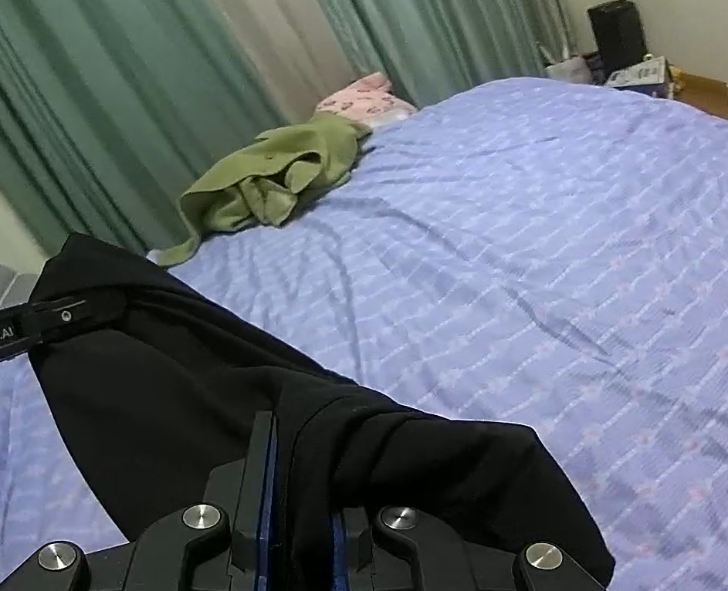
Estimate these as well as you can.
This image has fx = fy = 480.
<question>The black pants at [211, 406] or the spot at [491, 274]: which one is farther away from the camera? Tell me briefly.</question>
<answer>My answer is the spot at [491, 274].</answer>
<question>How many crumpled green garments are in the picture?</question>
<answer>One</answer>
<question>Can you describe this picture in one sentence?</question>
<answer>A gripper holds a black piece of fabric over a bed with a light blue-purple patterned sheet, with a crumpled green garment and green curtains behind it.</answer>
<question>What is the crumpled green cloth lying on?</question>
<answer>The bed</answer>
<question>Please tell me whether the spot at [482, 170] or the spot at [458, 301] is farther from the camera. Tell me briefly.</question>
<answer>The spot at [482, 170] is deeper.</answer>
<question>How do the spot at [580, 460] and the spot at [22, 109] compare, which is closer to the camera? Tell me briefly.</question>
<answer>That would be the spot at [580, 460].</answer>
